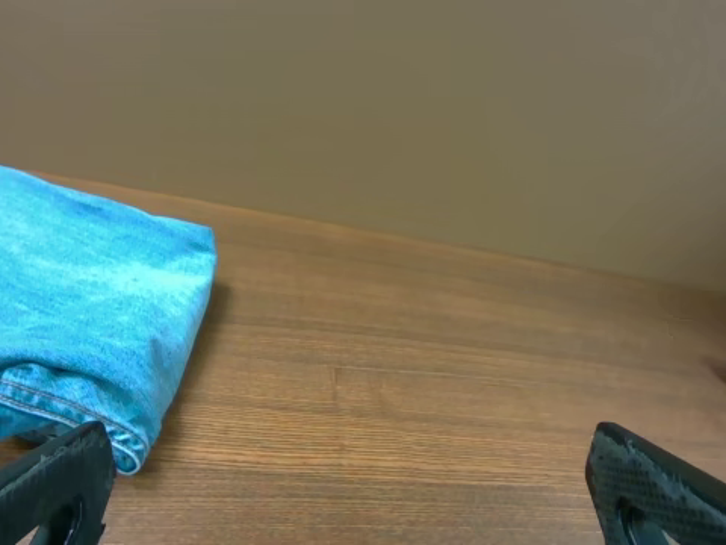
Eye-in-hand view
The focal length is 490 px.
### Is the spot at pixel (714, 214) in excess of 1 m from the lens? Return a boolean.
False

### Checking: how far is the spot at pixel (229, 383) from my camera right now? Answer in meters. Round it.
I'd say 0.34 m.

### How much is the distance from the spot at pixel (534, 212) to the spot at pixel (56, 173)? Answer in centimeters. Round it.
Just about 59 cm.

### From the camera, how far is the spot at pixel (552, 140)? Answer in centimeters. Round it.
The spot at pixel (552, 140) sits about 61 cm away.

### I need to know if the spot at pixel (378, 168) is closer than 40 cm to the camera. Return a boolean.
False

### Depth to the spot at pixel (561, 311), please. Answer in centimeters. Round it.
58 cm.

